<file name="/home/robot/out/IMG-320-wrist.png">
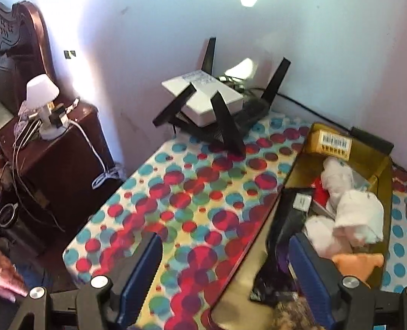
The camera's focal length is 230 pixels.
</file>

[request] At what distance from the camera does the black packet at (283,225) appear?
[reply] 24.3 centimetres
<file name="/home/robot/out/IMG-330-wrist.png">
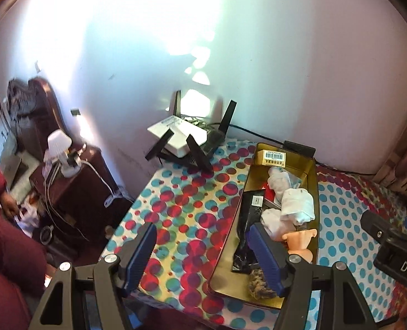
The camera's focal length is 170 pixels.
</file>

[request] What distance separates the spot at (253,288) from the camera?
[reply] 17.9 centimetres
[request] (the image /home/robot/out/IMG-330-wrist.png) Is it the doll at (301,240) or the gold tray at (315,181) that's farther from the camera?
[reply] the gold tray
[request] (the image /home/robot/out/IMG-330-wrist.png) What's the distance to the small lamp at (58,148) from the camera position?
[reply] 54.7 centimetres
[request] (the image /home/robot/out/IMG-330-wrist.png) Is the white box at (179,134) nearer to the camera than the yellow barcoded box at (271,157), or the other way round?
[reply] the yellow barcoded box
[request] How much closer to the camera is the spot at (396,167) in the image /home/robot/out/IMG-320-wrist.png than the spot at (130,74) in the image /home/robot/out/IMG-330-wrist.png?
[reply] 11.9 centimetres
